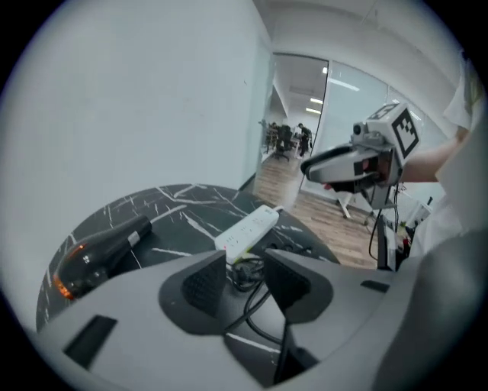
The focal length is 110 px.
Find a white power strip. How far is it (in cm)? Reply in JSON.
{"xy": [246, 232], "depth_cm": 23.2}
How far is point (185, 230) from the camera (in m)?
0.254
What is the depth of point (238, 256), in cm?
19.8
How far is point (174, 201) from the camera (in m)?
0.336
